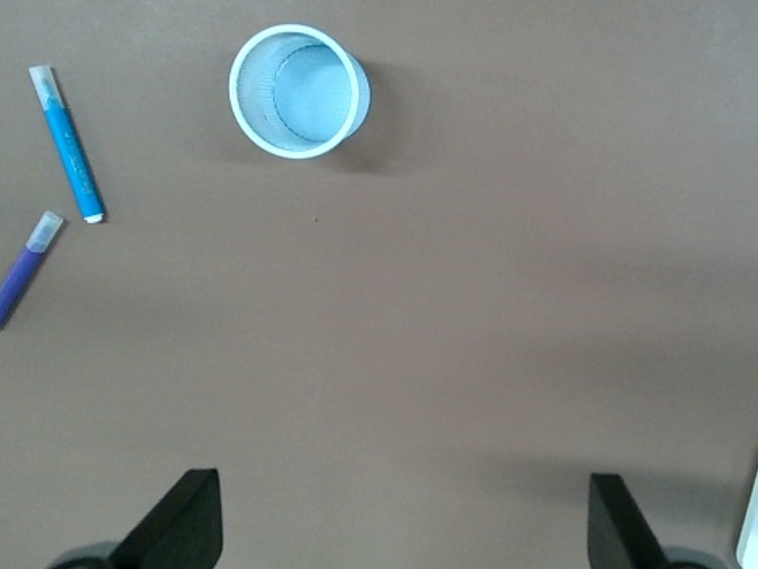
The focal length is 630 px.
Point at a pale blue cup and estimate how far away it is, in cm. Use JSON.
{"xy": [299, 89], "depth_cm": 51.8}
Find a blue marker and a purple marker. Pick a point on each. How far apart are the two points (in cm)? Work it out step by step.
Blue marker: at (63, 133), depth ≈ 52.1 cm
Purple marker: at (26, 262), depth ≈ 54.7 cm
Offset across the image ≈ 11.9 cm
Depth offset = 54.7 - 52.1 = 2.6 cm
Total distance = √(offset across the image² + depth offset²) = √(11.9² + 2.6²) = 12.2 cm
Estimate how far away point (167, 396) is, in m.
0.590
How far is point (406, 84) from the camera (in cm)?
52.4
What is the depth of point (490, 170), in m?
0.543
